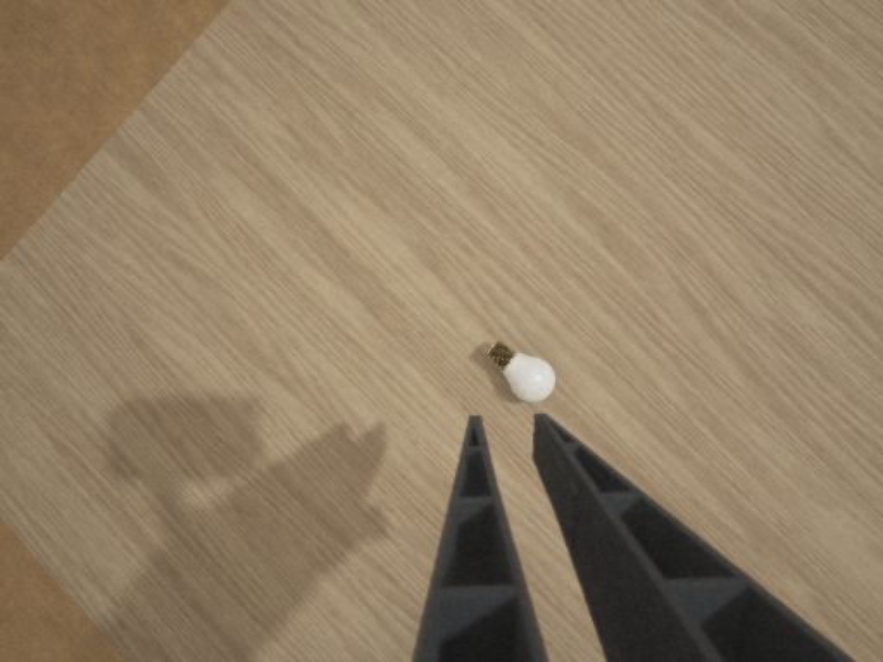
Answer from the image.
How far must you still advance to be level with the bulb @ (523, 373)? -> Close to 0.101 m.
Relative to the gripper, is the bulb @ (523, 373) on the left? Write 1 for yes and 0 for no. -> 0
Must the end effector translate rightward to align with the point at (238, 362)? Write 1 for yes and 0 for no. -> 0
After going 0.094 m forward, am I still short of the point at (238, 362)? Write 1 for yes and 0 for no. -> 1
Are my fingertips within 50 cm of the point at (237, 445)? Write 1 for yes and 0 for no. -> 1
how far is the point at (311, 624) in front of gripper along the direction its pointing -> Estimated 0.091 m.
